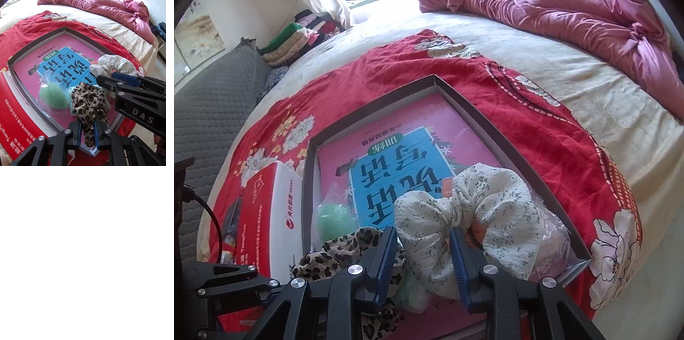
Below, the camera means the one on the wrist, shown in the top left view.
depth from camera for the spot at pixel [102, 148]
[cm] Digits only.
5.7

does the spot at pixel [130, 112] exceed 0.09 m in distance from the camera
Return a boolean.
false

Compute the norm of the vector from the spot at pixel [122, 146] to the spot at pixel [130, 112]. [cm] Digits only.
3.0

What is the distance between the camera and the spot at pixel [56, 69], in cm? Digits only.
20.4

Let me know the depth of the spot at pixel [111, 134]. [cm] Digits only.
6.5

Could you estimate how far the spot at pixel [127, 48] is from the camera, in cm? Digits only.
30.8

